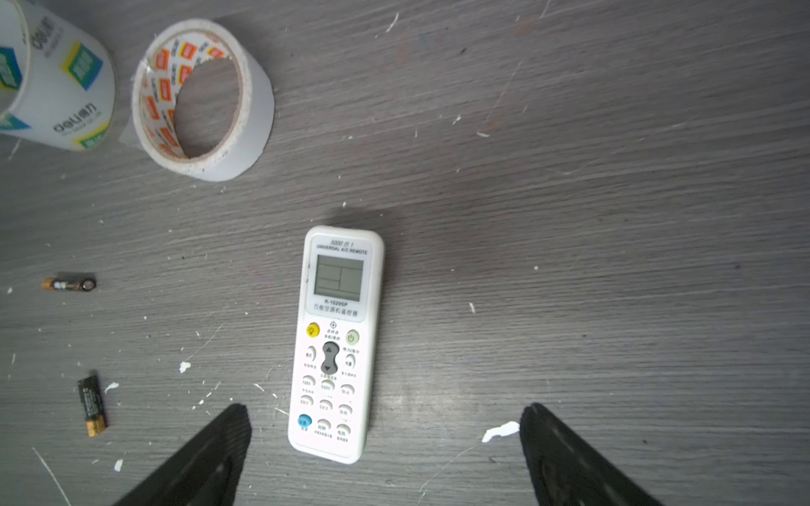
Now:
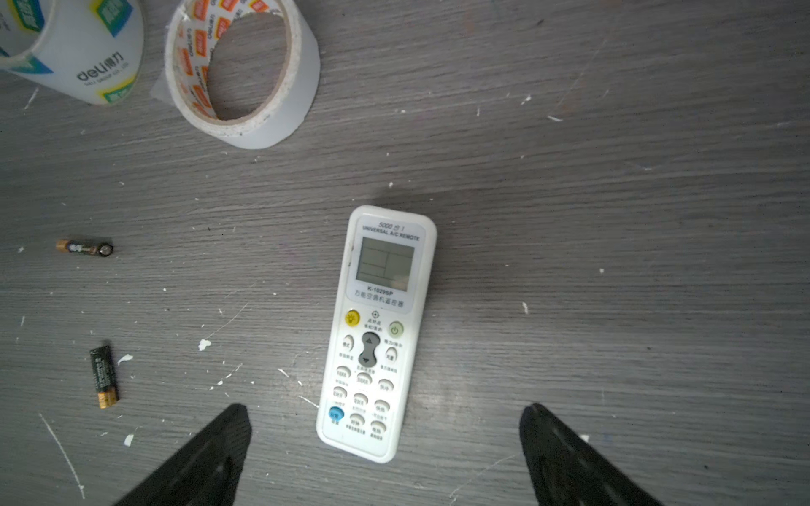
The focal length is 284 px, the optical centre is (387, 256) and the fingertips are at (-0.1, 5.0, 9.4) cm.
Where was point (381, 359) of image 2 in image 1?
[341, 365]
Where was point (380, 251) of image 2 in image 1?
[334, 266]
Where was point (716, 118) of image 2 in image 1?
[620, 124]
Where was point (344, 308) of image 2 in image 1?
[305, 321]
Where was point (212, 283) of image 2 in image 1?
[189, 308]
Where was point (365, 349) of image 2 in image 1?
[326, 358]
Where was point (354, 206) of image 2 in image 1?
[311, 226]
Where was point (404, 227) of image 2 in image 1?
[353, 243]
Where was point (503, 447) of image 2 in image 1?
[463, 440]
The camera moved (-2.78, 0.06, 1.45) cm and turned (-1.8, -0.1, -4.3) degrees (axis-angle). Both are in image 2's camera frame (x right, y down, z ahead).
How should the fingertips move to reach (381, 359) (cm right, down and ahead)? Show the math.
Match in image 1: (341, 365)
Lens distortion: small
Without the rotation = (341, 365) rotated by (1.8, 0.1, 4.3) degrees = (334, 351)
Parallax in x = 334 − 381 = -47 px
Pixels from centre = 334 − 387 = -53 px
Depth = (focal length × move right − pixels from centre × move ahead) ÷ parallax = (284 × (-2.78) − (-53) × 1.45) ÷ (-47) = (-789.52 − (-76.85)) ÷ (-47) = -712.67 ÷ (-47) = 15.2 cm
Right of the camera ≈ -0.3 cm
Down from the camera ≈ 5.2 cm
Offset = (right, down, depth) − fingertips = (-0.3, 5.2, 15.2) − (-0.1, 5.0, 9.4) = (-0.2, 0.2, 5.8) cm
Between the fingers? no
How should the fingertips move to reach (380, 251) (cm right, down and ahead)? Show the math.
Match in image 1: (334, 266)
Lens distortion: small
Without the rotation = (334, 266) rotated by (1.8, 0.1, 4.3) degrees = (334, 253)
Parallax in x = 334 − 380 = -46 px
Pixels from centre = 334 − 387 = -53 px
Depth = (focal length × move right − pixels from centre × move ahead) ÷ parallax = (284 × (-2.78) − (-53) × 1.45) ÷ (-46) = (-789.52 − (-76.85)) ÷ (-46) = -712.67 ÷ (-46) = 15.5 cm
Right of the camera = (x − centre x) × depth ÷ focal length = (380 − 387) × 15.5 ÷ 284 = -0.4 cm
Down from the camera = (y − centre y) × depth ÷ focal length = (251 − 256) × 15.5 ÷ 284 = -0.3 cm
Offset = (right, down, depth) − fingertips = (-0.4, -0.3, 15.5) − (-0.1, 5.0, 9.4) = (-0.3, -5.3, 6.1) cm
Between the fingers? no
